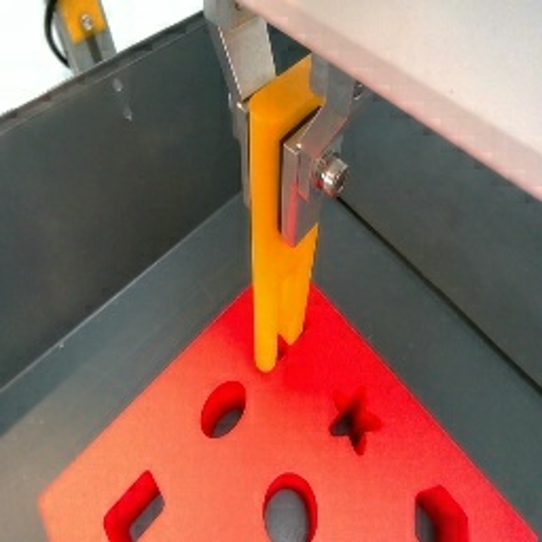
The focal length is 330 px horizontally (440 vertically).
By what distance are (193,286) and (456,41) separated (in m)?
0.308

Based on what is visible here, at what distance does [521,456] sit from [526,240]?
13.8 centimetres

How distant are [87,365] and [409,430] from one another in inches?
11.01

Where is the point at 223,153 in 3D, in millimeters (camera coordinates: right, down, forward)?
(-46, -99, 370)

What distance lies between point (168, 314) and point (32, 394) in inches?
5.09

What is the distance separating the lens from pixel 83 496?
21.6 centimetres

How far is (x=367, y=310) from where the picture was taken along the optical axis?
33.2 centimetres

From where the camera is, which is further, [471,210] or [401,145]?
[401,145]

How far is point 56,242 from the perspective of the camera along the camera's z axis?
0.288 metres

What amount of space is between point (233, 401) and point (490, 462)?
0.213 meters

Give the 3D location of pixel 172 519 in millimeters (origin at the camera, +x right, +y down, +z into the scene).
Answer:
(-59, 119, 209)

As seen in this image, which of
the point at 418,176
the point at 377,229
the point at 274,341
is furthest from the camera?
the point at 377,229

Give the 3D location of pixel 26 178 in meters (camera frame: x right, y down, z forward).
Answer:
(-0.189, -0.055, 0.259)

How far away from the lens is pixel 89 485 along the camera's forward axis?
21.9cm

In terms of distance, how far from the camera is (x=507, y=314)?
301mm

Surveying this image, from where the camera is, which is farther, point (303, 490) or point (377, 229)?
point (377, 229)

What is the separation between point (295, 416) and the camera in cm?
23.8

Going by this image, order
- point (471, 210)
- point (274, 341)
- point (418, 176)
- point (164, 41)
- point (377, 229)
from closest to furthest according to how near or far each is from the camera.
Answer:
point (274, 341), point (164, 41), point (471, 210), point (418, 176), point (377, 229)

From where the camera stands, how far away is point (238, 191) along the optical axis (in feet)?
1.319

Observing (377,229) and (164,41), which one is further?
(377,229)

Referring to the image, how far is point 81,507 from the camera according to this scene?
0.699 feet

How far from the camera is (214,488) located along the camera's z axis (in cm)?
21.7

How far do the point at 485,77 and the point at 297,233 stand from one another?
0.287 feet
